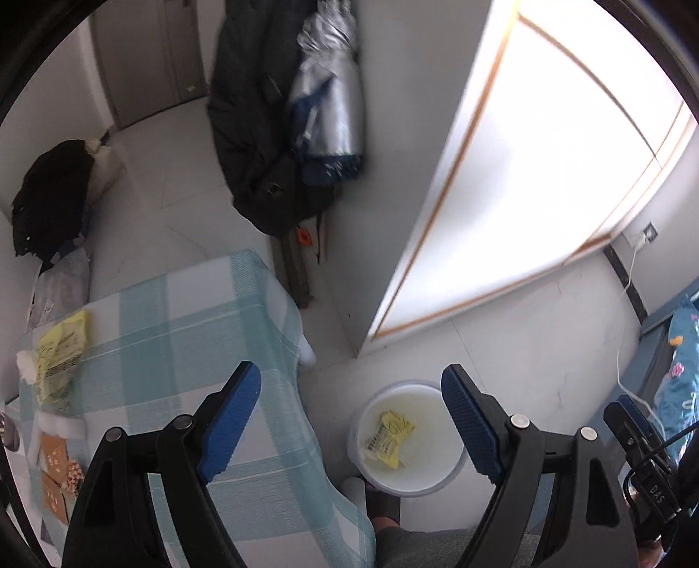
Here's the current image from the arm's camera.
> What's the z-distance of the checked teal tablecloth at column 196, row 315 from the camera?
From the viewpoint of this photo, the checked teal tablecloth at column 196, row 315 is 236 millimeters away.
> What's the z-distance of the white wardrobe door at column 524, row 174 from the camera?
From the viewpoint of this photo, the white wardrobe door at column 524, row 174 is 241 millimeters away.
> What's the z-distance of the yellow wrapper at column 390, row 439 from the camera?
From the viewpoint of this photo, the yellow wrapper at column 390, row 439 is 535 millimeters away.
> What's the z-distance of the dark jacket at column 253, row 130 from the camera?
From the viewpoint of this photo, the dark jacket at column 253, row 130 is 274 millimeters away.
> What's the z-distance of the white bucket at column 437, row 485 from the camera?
From the viewpoint of this photo, the white bucket at column 437, row 485 is 336 millimeters away.
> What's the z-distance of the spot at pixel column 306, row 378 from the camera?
From the viewpoint of this photo, the spot at pixel column 306, row 378 is 630 millimeters away.
